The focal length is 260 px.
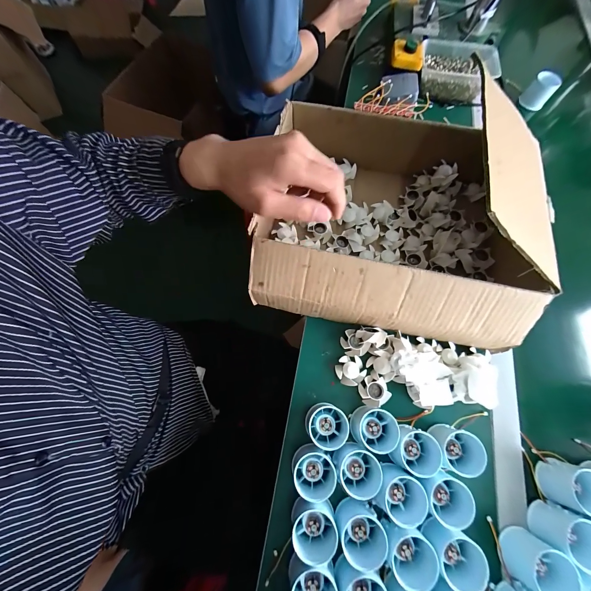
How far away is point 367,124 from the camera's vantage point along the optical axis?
0.443 metres

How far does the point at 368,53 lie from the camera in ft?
2.206

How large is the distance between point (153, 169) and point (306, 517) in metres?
0.458

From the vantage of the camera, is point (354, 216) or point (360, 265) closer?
point (360, 265)

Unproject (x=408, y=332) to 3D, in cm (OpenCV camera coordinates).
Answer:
(17.7, 5.7, 41.0)

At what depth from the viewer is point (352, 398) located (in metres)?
0.399

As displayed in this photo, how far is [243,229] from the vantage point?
0.680 meters

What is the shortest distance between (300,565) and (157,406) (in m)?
0.298

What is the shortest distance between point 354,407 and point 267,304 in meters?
0.206

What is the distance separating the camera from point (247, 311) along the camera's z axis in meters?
0.836

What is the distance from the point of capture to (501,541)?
0.347m

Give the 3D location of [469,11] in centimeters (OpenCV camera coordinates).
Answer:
(43.4, -70.7, 65.5)

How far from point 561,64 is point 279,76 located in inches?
45.84

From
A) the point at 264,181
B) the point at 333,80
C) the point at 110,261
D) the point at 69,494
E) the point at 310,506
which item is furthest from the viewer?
the point at 333,80

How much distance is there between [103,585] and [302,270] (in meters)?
0.678

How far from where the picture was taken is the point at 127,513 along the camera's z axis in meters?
0.432

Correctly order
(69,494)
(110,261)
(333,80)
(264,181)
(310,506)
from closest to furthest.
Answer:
(264,181) < (310,506) < (69,494) < (110,261) < (333,80)

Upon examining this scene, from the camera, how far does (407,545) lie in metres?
0.314

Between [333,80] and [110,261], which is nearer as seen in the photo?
[110,261]

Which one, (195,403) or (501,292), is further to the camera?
(195,403)

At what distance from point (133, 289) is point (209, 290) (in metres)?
0.199

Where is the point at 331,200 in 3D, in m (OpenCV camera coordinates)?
(0.035, -0.091, 0.253)

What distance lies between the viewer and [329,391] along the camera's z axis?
40.3 centimetres
